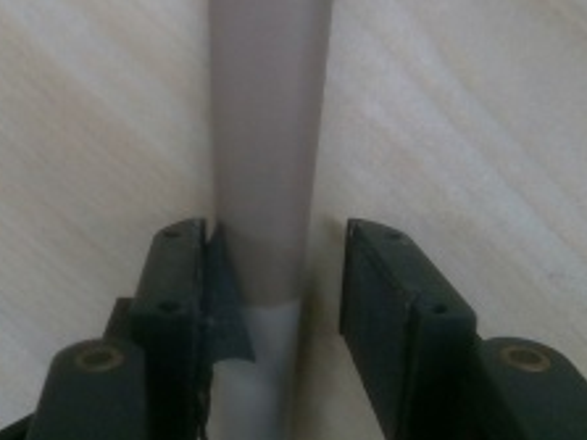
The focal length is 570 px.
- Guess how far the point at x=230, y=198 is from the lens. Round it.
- 9 centimeters
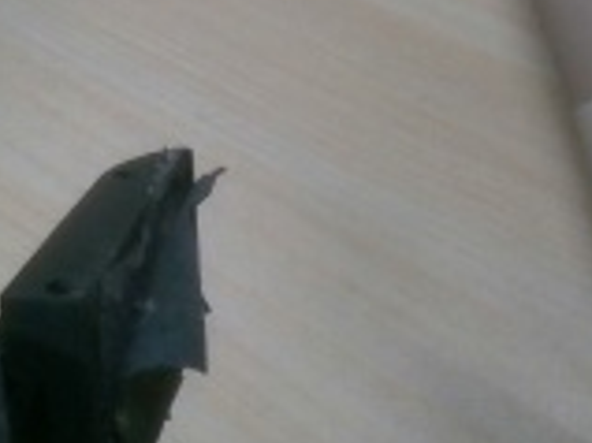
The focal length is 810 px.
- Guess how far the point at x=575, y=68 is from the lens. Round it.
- 17 centimeters
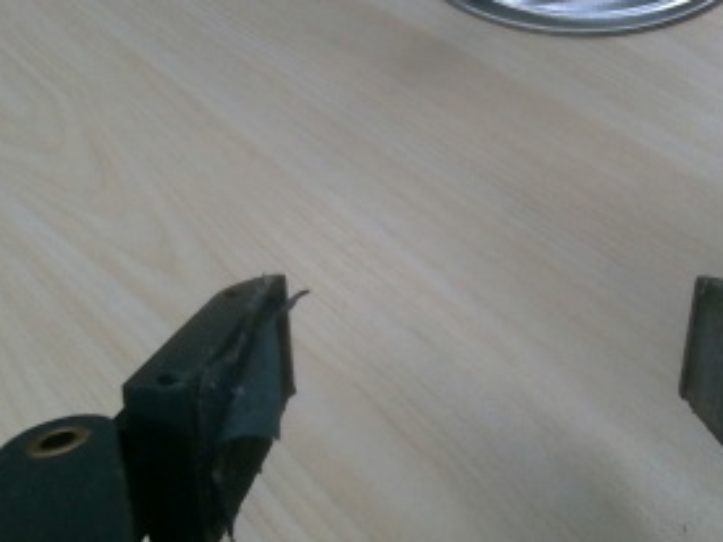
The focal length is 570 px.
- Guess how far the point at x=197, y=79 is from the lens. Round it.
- 23 centimeters
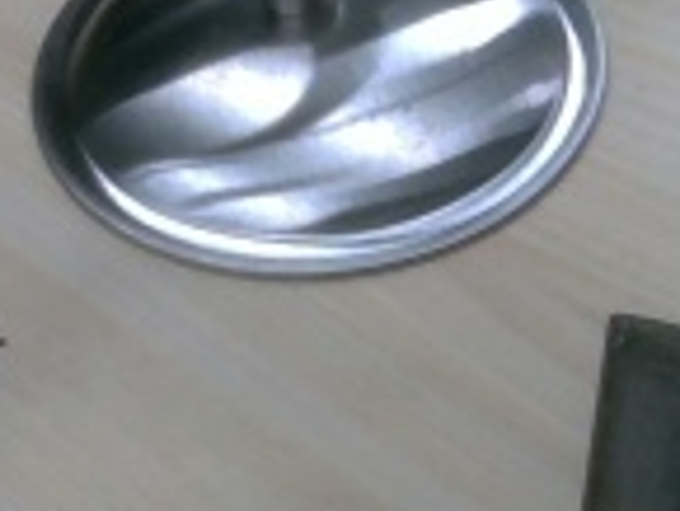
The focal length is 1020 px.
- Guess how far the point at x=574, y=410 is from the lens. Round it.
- 21 centimeters
